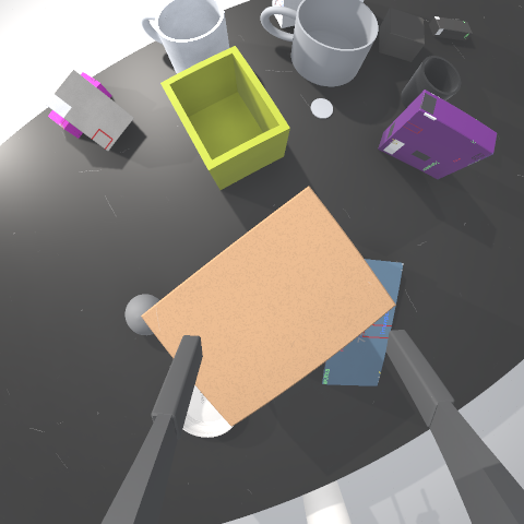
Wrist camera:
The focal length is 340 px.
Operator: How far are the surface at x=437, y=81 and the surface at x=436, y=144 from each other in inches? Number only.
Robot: 4.4
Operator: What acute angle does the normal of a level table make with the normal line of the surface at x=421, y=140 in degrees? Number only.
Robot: 90
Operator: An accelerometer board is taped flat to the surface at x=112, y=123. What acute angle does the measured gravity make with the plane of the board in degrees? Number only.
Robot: 51
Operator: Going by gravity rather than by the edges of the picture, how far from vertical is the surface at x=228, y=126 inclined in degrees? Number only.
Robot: 90
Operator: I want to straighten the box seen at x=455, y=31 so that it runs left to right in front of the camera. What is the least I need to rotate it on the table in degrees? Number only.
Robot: 8
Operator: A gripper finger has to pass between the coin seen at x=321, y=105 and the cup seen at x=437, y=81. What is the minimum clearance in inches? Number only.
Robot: 3.5
